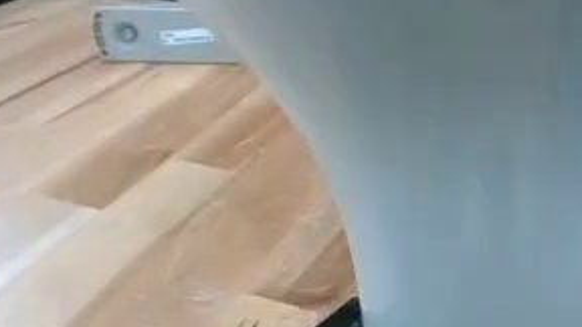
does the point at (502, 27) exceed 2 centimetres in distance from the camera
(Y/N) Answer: Y
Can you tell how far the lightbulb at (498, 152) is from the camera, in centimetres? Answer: 6.0 centimetres
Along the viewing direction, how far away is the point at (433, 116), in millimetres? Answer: 60 millimetres
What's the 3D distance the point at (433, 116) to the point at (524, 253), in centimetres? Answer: 1.8 centimetres
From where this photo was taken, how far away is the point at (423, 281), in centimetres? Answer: 6.9 centimetres
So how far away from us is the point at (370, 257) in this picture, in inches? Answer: 2.9 inches
